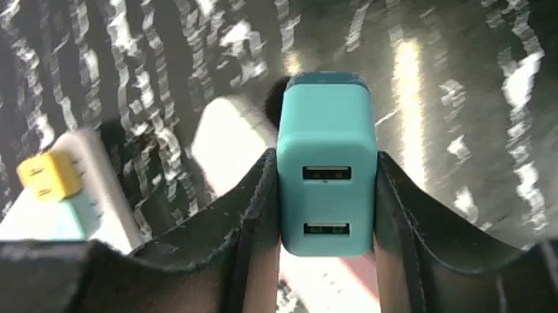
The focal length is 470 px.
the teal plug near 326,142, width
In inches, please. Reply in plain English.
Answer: The estimated width of the teal plug near 326,142 is 1.0 in.
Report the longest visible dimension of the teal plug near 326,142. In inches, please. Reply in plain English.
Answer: Based on the photo, the length of the teal plug near 326,142 is estimated at 2.1 in.
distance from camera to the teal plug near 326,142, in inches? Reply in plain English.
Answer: The teal plug near 326,142 has a depth from the camera of 4.7 in.
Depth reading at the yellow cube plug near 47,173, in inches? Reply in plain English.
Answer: Measured from the camera, the yellow cube plug near 47,173 is 15.1 in away.
